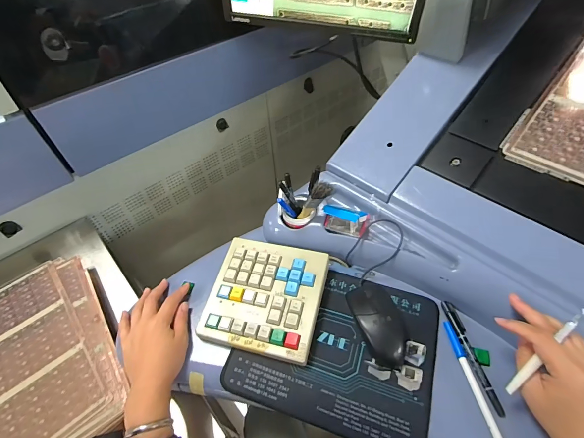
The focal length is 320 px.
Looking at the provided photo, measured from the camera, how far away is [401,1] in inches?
21.72

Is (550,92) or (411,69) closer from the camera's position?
(550,92)

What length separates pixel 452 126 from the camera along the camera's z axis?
0.513 meters

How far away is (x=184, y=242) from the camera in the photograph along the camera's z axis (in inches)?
41.30

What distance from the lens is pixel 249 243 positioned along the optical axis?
518mm

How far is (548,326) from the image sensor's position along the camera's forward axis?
0.352 m

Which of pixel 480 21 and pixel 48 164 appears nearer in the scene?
pixel 480 21

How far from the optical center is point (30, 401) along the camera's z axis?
0.471 m

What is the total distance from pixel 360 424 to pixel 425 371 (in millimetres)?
105

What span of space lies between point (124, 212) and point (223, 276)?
1.689 feet

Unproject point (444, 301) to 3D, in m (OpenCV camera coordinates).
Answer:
(0.218, 0.118, 0.459)

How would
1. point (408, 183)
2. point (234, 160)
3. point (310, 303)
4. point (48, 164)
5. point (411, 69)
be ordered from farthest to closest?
point (234, 160)
point (48, 164)
point (411, 69)
point (408, 183)
point (310, 303)

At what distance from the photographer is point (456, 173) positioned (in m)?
0.479

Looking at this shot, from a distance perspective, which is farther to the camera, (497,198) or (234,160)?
(234,160)

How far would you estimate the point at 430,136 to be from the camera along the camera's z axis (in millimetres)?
515

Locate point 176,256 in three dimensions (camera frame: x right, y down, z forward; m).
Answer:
(-0.379, 0.123, 1.043)

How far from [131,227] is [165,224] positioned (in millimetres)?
104

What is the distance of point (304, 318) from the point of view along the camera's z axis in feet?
1.422

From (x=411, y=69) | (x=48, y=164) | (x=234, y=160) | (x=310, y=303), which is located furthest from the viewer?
(x=234, y=160)

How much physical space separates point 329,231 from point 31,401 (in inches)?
20.26

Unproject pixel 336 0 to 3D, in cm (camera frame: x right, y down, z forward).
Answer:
(8.0, -39.1, 57.6)

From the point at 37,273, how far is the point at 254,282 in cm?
47.7

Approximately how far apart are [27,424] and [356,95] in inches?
47.79
